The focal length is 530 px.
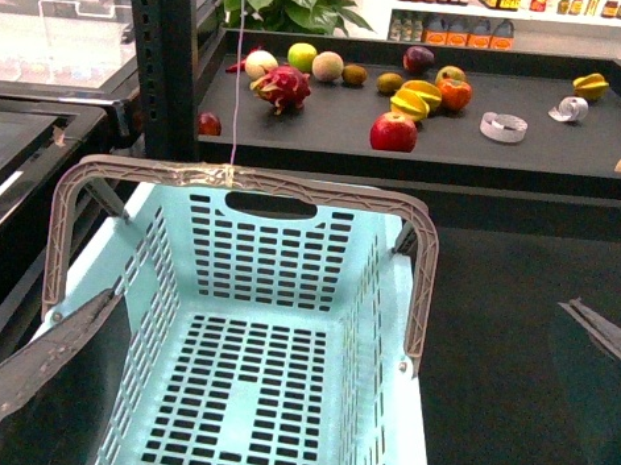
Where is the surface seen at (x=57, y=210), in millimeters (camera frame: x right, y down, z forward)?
(-189, -17, 384)

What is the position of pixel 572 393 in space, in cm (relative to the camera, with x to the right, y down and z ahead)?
(4.7, 2.9, 9.6)

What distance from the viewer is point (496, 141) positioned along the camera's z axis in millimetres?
1221

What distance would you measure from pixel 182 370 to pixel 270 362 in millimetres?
104

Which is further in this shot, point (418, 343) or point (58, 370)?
point (418, 343)

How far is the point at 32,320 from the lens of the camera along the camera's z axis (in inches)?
21.89

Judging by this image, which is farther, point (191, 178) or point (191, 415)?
point (191, 415)

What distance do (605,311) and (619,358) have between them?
0.781m

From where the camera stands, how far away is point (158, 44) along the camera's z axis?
77.0 cm

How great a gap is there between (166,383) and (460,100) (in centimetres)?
104.0

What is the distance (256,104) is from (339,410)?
0.883 metres

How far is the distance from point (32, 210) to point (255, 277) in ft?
0.920

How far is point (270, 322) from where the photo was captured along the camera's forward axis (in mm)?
688

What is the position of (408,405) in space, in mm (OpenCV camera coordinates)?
(69, 123, 381)

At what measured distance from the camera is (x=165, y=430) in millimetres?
546

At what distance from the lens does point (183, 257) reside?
0.661 metres

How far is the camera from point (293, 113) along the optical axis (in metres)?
1.255

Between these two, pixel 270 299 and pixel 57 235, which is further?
pixel 270 299

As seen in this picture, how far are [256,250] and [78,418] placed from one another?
57.4 cm

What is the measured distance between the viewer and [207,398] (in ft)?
1.917

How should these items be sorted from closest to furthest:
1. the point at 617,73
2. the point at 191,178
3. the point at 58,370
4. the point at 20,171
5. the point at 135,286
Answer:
the point at 58,370, the point at 191,178, the point at 135,286, the point at 20,171, the point at 617,73

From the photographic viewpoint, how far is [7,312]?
1.828 ft

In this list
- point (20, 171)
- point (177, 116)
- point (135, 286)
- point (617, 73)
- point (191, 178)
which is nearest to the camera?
point (191, 178)
